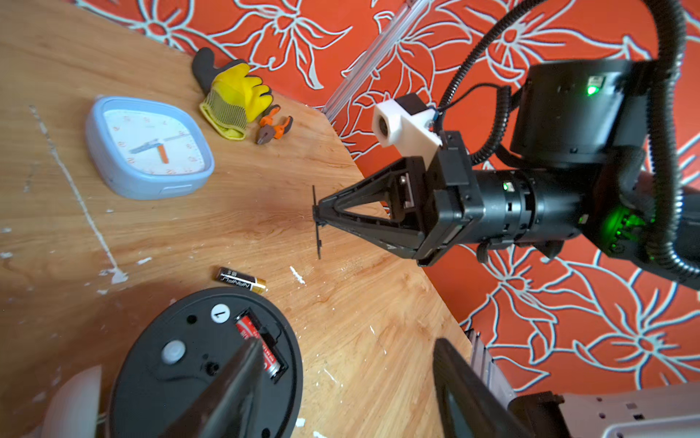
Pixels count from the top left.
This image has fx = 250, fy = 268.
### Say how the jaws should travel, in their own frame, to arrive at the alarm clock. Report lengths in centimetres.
19.5 centimetres left, 3.2 centimetres up and 17.1 centimetres forward to get there.

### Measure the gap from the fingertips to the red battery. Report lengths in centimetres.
It's 13.2 centimetres.

